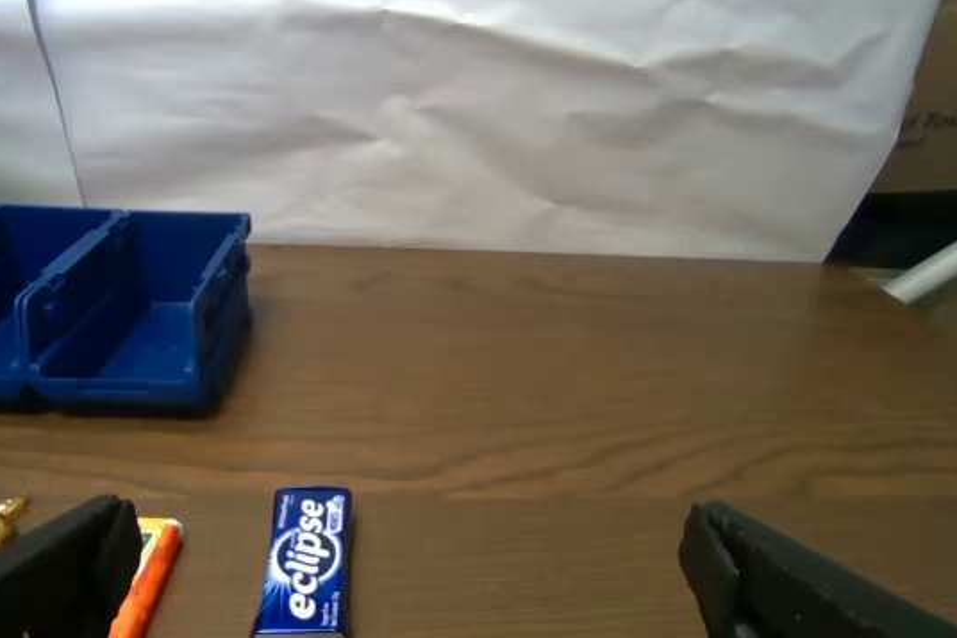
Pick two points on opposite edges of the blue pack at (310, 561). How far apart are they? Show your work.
True size ~ 3.5 cm
Edges: (268, 560), (346, 562)
Size in the image = sqrt((346 - 268)**2 + (562 - 560)**2) = 78 px
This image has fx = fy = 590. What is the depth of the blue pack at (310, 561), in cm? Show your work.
Depth = focal length * true size / size in the image = 590 * 3.5 / 78 = 26.5 cm
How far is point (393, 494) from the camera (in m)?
0.328
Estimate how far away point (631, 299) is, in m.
0.564
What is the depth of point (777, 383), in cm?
45.2
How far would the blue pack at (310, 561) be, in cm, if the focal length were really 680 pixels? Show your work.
Depth = focal length * true size / size in the image = 680 * 3.5 / 78 = 30.5 cm
